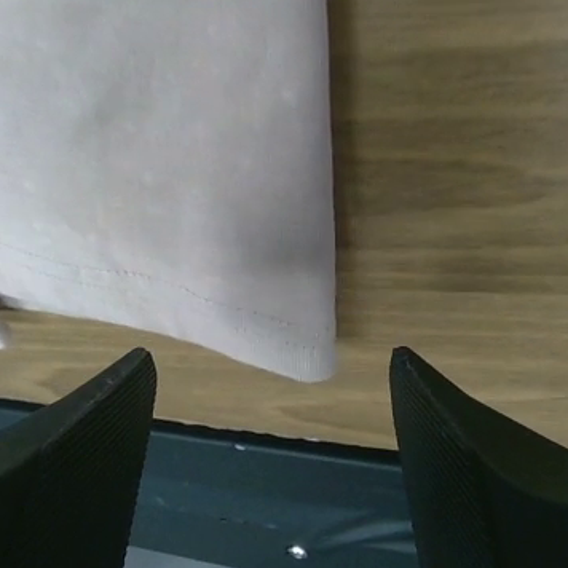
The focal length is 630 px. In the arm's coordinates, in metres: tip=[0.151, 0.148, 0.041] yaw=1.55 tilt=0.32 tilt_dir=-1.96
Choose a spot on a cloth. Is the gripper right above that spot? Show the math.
Cloth: at (55, 101)
Spot straight below the gripper: (302, 282)
Gap right in the image: about -0.062 m
Gap up in the image: about 0.046 m
Image right, in the arm's axes = (cos(yaw), sin(yaw)) = (cos(1.55), sin(1.55)) = (0.021, 1.000)
Image up, in the arm's axes = (-sin(yaw), cos(yaw)) = (-1.000, 0.021)
Move = gap right * image right + gap up * image up = -0.062 * (0.021, 1.000) + 0.046 * (-1.000, 0.021) = (-0.047, -0.061) m
New position = tip + move = (0.151, 0.148) + (-0.047, -0.061) = (0.104, 0.087) m
Distance to move = sqrt((-0.047)^2 + (-0.061)^2) = 0.077 m
Lined up (within 0.02 m)? 0.077 >= 0.02, so no
